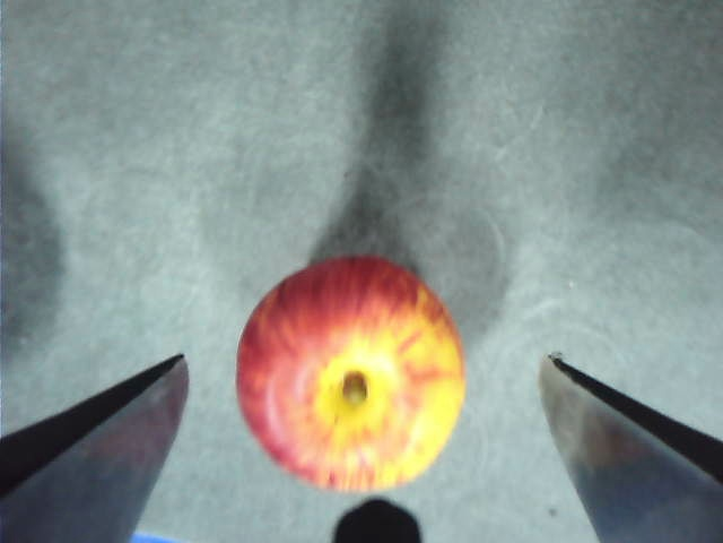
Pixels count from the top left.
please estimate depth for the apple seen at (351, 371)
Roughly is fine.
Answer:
15 cm
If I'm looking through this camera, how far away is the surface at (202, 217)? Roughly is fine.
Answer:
21 cm
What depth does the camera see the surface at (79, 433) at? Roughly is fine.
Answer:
9 cm
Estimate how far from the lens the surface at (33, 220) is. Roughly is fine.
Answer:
22 cm
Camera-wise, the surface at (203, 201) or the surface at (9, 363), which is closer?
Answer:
the surface at (203, 201)
